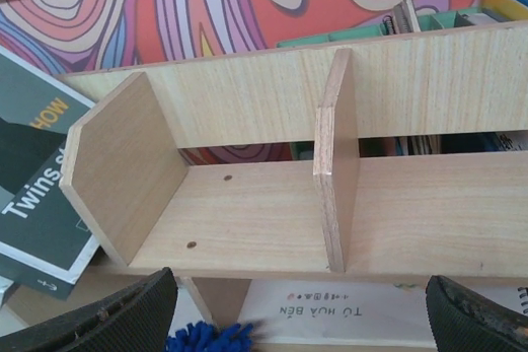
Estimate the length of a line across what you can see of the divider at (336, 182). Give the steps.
Physical size ≈ 16.5 cm
Edge pixels: (336, 51), (336, 271)
Size in pixels = 271 - 51 = 220 px
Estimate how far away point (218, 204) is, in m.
0.378
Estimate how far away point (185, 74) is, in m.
0.351
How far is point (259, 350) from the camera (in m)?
0.406
